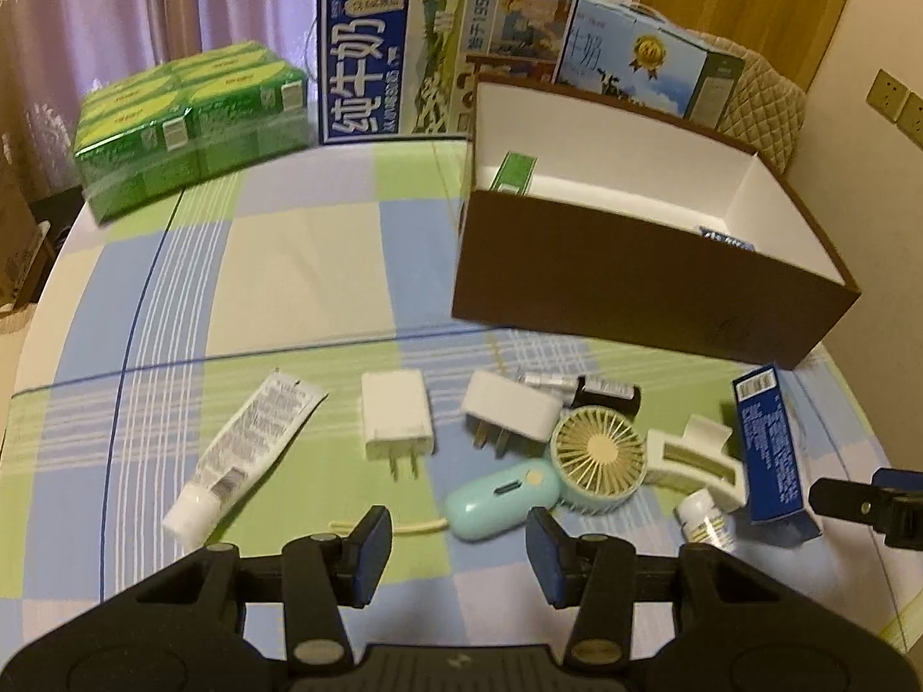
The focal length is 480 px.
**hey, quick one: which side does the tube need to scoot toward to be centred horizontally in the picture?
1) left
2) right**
2

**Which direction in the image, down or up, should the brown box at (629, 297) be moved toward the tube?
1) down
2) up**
1

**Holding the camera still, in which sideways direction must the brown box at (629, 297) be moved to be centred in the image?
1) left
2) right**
1

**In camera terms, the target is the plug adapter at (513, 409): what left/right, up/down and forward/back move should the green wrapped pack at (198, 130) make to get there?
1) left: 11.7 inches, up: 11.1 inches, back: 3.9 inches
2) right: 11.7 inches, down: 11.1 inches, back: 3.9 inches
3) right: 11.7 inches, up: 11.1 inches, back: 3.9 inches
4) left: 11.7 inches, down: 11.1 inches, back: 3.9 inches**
2

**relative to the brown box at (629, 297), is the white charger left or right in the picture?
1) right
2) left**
2

